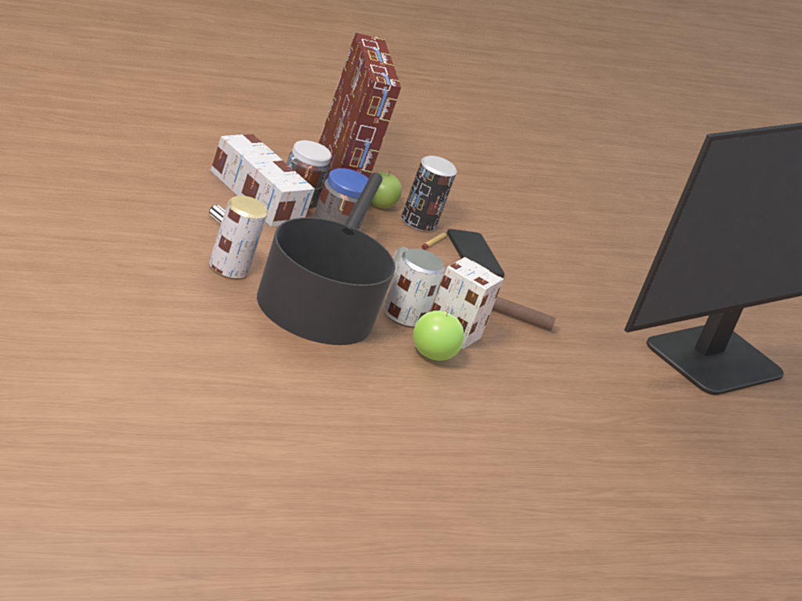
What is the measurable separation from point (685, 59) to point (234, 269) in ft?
6.057

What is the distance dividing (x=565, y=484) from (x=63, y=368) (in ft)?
2.543

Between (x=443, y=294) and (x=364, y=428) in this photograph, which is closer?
(x=364, y=428)

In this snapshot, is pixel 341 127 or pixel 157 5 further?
pixel 157 5

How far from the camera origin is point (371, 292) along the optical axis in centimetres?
358.1

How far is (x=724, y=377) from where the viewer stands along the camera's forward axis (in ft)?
12.821

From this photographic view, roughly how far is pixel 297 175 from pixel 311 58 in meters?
0.680

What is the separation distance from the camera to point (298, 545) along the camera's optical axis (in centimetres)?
312.0

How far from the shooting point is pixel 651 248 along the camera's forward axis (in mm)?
4281

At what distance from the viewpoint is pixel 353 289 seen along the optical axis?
3.557m

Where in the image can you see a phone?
(475, 250)

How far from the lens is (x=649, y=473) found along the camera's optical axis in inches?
140.81

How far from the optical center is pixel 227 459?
10.637ft

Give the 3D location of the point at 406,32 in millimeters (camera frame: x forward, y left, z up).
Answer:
(4813, -11, 563)

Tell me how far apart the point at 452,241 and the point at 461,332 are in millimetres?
423

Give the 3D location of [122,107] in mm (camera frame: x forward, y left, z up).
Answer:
(4093, 497, 345)

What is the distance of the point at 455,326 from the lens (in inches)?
143.17

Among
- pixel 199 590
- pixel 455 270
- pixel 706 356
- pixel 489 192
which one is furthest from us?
pixel 489 192
